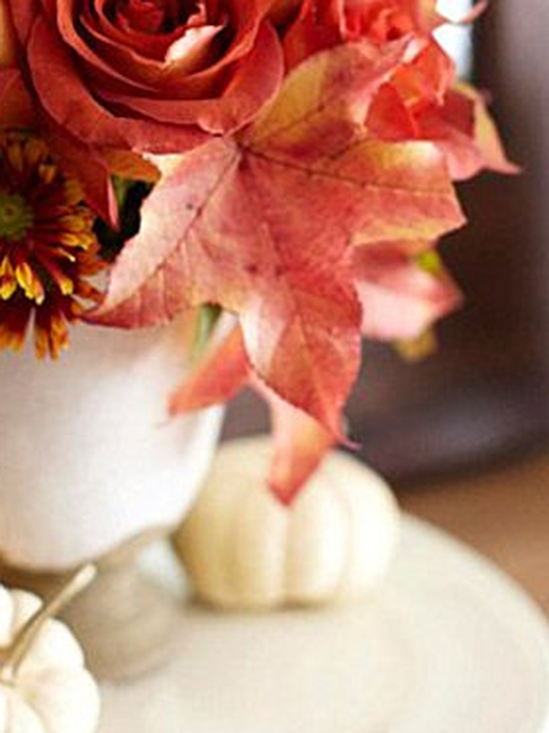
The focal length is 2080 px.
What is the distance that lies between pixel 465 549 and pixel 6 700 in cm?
28

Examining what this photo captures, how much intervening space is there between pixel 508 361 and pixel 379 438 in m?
0.09

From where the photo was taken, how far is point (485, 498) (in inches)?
41.6

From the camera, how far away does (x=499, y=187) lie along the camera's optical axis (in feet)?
3.49

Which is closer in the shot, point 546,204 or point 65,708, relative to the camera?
point 65,708

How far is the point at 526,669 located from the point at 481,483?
0.30m

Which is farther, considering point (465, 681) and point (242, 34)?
point (465, 681)

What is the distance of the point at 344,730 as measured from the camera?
0.76m

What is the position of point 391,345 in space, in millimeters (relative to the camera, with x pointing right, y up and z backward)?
(59, 10, -1048)

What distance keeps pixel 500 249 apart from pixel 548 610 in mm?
214

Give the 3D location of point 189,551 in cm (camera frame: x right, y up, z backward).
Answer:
(-3, -8, -85)

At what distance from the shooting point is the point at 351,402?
3.41 feet

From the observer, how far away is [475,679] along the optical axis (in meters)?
0.78

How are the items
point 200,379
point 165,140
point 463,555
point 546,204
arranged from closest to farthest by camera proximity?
point 165,140, point 200,379, point 463,555, point 546,204

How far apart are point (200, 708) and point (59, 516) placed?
10 centimetres

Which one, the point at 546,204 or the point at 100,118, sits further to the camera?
the point at 546,204

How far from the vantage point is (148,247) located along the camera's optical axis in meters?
0.61

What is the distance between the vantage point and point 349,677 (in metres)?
0.80

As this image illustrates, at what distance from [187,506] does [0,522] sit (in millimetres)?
79

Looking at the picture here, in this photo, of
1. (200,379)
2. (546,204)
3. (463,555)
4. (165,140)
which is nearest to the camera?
(165,140)

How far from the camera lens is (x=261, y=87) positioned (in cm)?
61

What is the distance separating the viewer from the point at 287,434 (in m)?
0.74

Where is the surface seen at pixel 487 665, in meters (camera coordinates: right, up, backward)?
(0.08, -0.11, -0.79)
